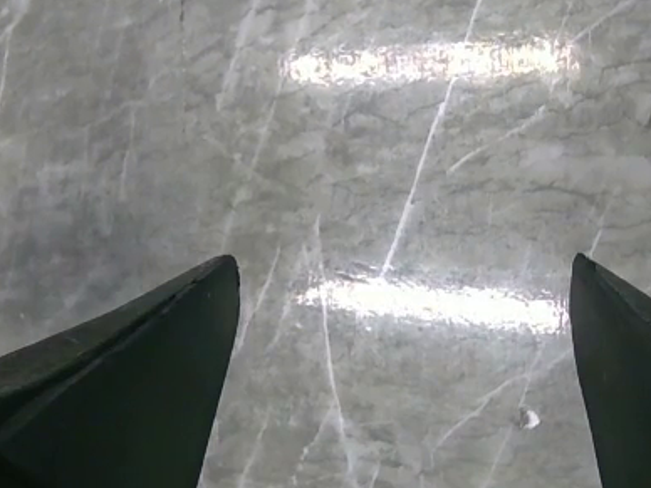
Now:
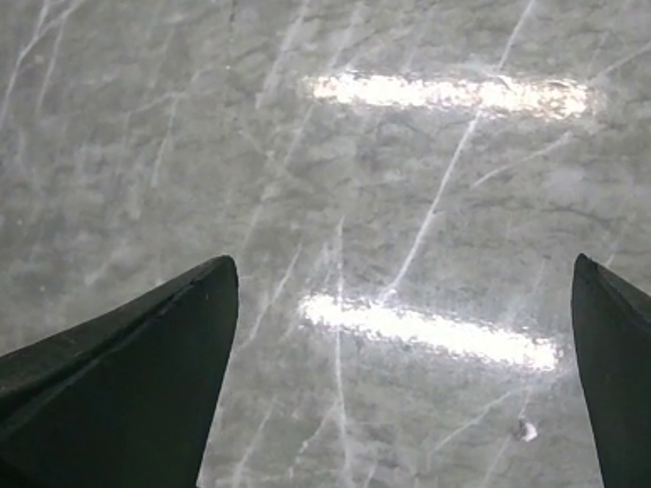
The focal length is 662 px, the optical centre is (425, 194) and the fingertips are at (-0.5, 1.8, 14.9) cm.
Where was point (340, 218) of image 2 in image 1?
[316, 216]
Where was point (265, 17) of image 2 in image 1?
[216, 13]
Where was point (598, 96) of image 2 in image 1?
[570, 65]
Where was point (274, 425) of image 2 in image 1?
[272, 433]
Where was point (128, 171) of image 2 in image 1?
[94, 188]
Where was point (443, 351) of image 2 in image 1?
[435, 345]
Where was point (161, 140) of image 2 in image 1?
[124, 151]
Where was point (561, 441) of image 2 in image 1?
[564, 427]
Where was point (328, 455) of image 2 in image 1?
[329, 459]
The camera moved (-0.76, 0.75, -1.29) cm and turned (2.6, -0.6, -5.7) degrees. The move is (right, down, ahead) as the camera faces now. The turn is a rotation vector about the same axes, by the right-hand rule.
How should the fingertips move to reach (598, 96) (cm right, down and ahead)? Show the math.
In image 1: (570, 65)
Lens distortion: small
Without the rotation = (570, 65) rotated by (-2.6, 0.6, 5.7) degrees = (587, 111)
Disparity in y = 111 - 96 = 15 px
Pixels from centre = 111 - 194 = -83 px
Depth = (focal length * move down - pixels from centre * move ahead) / disparity = (662 * 0.75 - (-83) * (-1.29)) / 15 = (496.5 - 107.07) / 15 = 389.43 / 15 = 26.0 cm
Right of the camera = (x - centre x) * depth / focal length = (598 - 425) * 26.0 / 662 = 6.8 cm
Down from the camera = (y - centre y) * depth / focal length = (96 - 194) * 26.0 / 662 = -3.8 cm
Offset = (right, down, depth) - fingertips = (6.8, -3.8, 26.0) - (-0.5, 1.8, 14.9) = (7.3, -5.6, 11.1) cm
If I closed now, would that point be between the fingertips? no
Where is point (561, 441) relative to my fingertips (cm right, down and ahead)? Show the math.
In image 1: (564, 427)
Lens distortion: small
Without the rotation = (564, 427) rotated by (-2.6, 0.6, 5.7) degrees = (548, 475)
Disparity in y = 475 - 441 = 34 px
Pixels from centre = 475 - 194 = 281 px
Depth = (focal length * move down - pixels from centre * move ahead) / disparity = (662 * 0.75 - 281 * (-1.29)) / 34 = (496.5 - (-362.49)) / 34 = 858.99 / 34 = 25.3 cm
Right of the camera = (x - centre x) * depth / focal length = (561 - 425) * 25.3 / 662 = 5.2 cm
Down from the camera = (y - centre y) * depth / focal length = (441 - 194) * 25.3 / 662 = 9.4 cm
Offset = (right, down, depth) - fingertips = (5.2, 9.4, 25.3) - (-0.5, 1.8, 14.9) = (5.7, 7.6, 10.4) cm
If I closed now, would that point be between the fingertips? no
